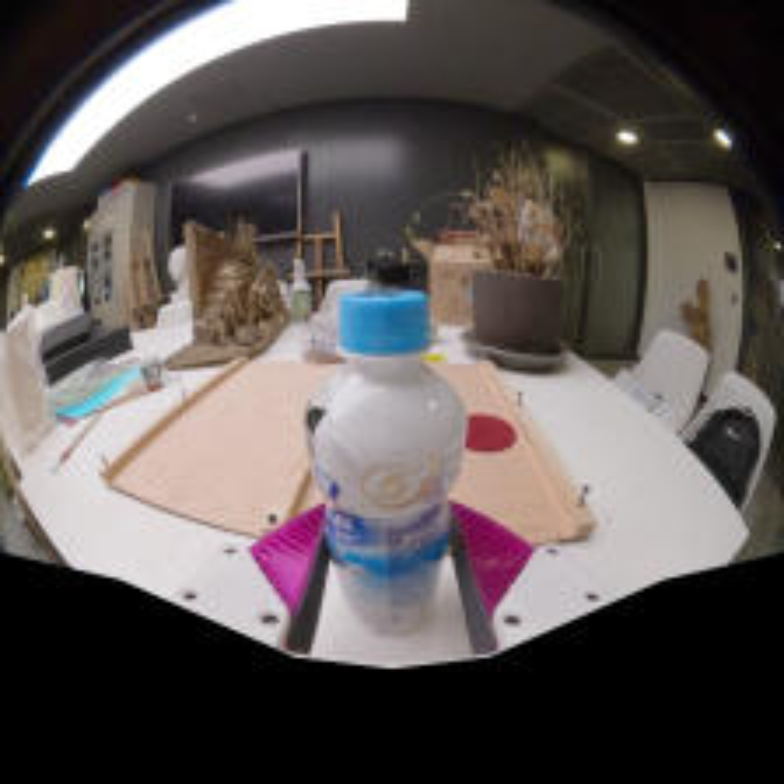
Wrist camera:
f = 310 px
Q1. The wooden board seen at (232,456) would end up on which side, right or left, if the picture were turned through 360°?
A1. Left.

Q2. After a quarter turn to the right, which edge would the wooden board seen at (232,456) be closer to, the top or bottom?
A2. Top.

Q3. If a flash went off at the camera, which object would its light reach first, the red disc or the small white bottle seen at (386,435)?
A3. The small white bottle.

